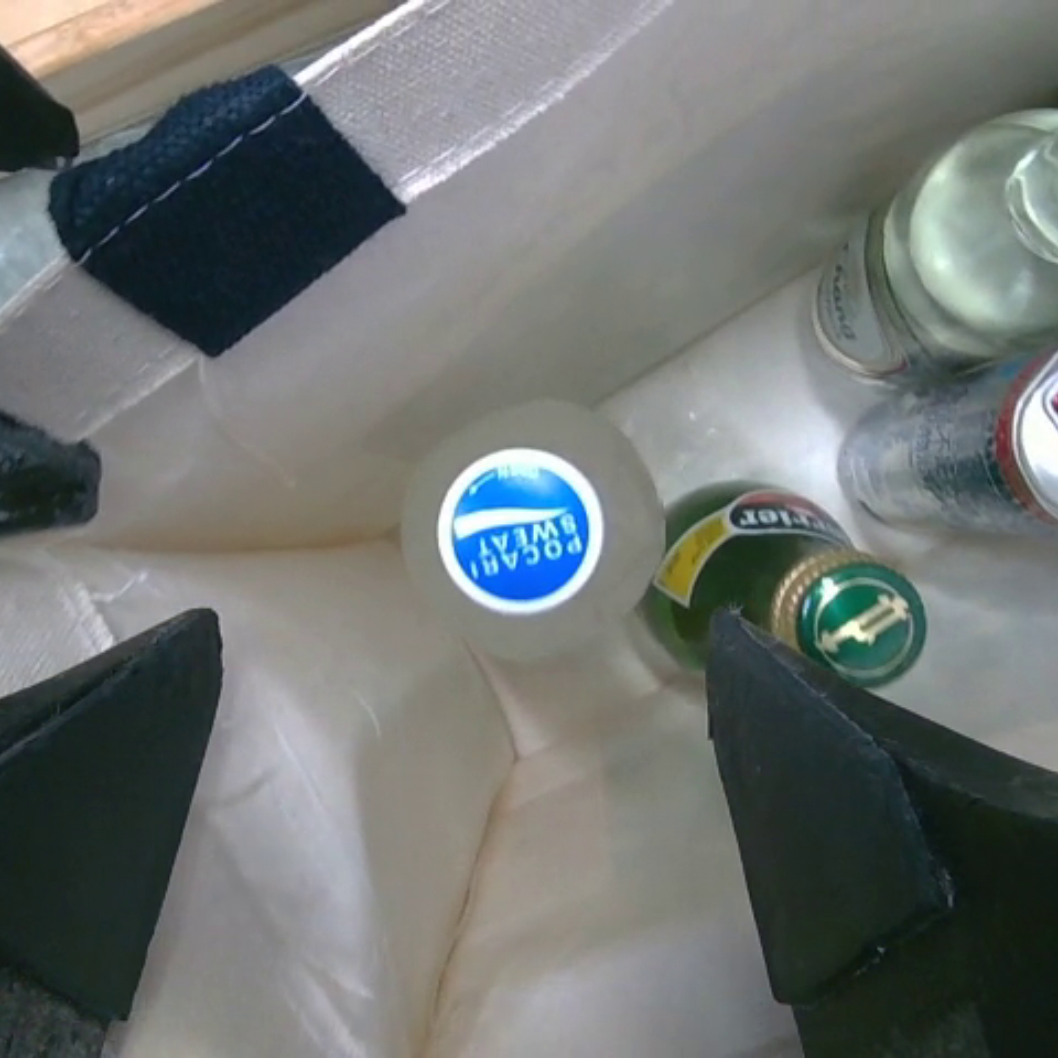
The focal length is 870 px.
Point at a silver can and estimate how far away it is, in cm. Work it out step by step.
Location: (1056, 441)
Edges: (1008, 362), (1008, 532)
Apparent size = 532 - 362 = 170 px
Real size ≈ 4.6 cm
Distance = focal length × real size / apparent size = 870 × 4.6 / 170 = 23.5 cm
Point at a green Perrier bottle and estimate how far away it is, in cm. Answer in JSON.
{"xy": [752, 549], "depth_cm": 21.8}
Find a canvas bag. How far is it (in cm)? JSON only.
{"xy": [450, 854], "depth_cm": 21.7}
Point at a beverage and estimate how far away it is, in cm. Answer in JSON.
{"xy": [1017, 236], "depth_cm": 21.4}
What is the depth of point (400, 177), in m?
0.124
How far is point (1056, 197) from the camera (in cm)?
19.7
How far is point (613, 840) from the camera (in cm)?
22.7
